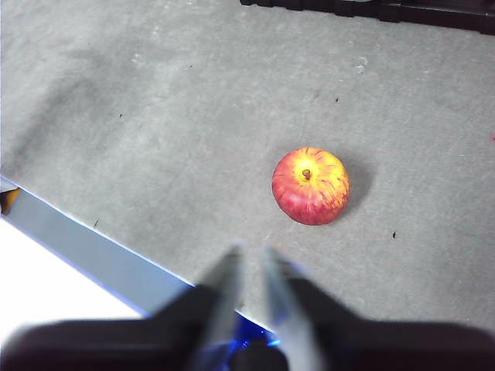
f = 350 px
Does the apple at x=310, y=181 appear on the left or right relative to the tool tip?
right

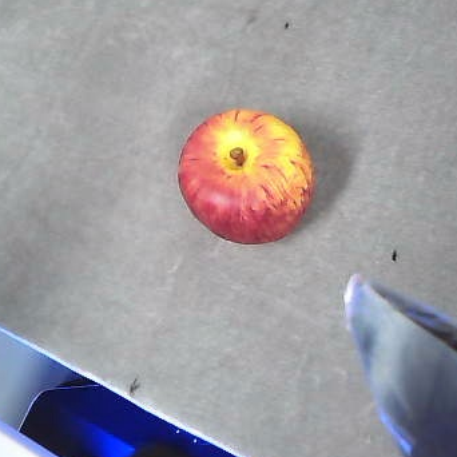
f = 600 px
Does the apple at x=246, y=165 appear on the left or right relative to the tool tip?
right

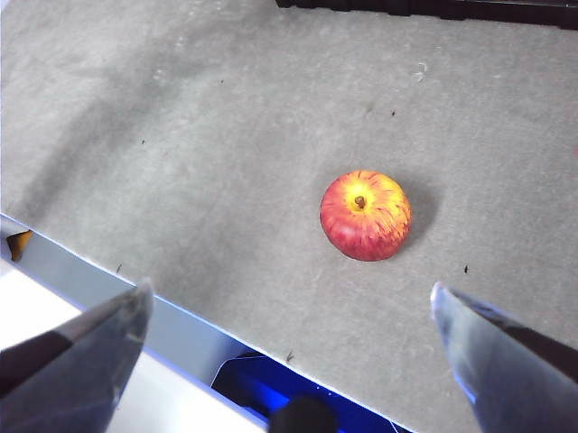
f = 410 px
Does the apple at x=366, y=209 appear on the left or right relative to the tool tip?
right

